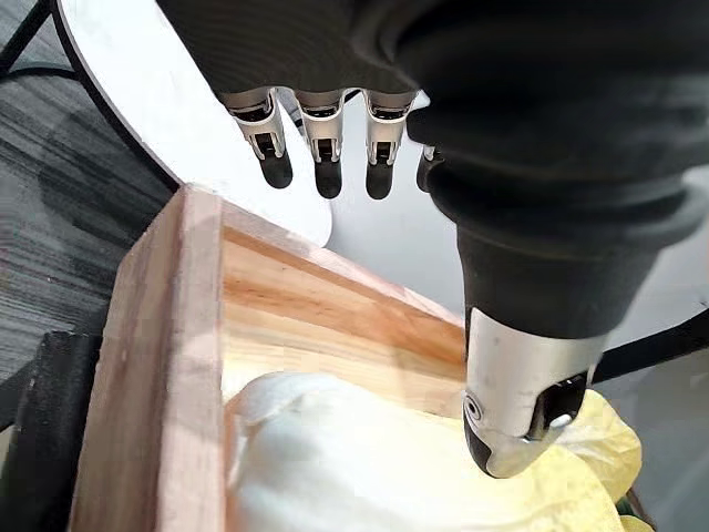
Which is closer to the camera if you compare the point at <404, 47> and the point at <212, 459>?
The point at <404, 47> is the nearer one.
Which is closer to the camera if you compare the point at <332, 389> and the point at <433, 121>?
The point at <433, 121> is the nearer one.
Tell me the distance from the viewpoint to the point at <147, 448>.
I'd say 7.8 cm.
How far is the point at <645, 267> from where the picture was taken?
It's 6.1 cm away.
